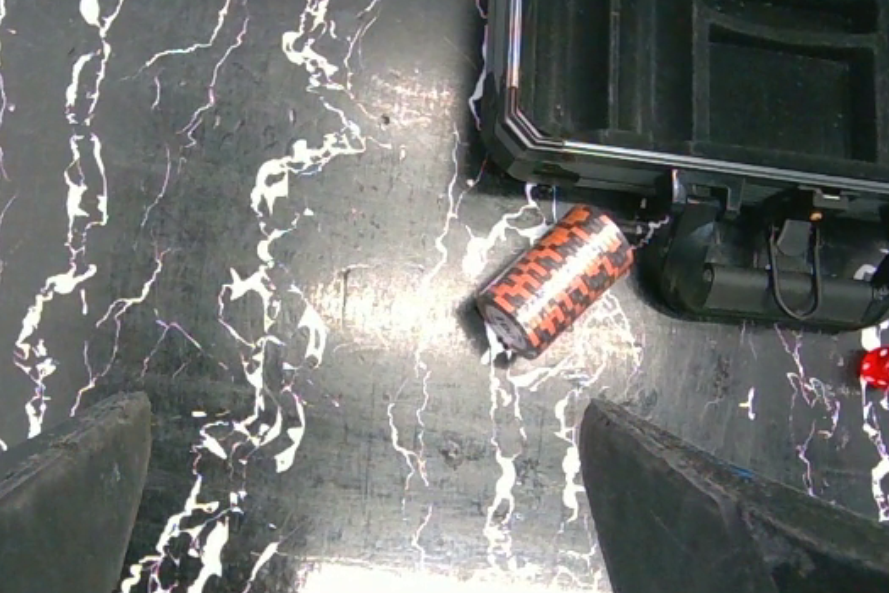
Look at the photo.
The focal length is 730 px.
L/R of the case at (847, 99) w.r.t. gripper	right
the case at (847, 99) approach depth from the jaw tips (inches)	10.4
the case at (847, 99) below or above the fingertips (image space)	above
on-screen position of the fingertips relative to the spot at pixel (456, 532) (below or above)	above
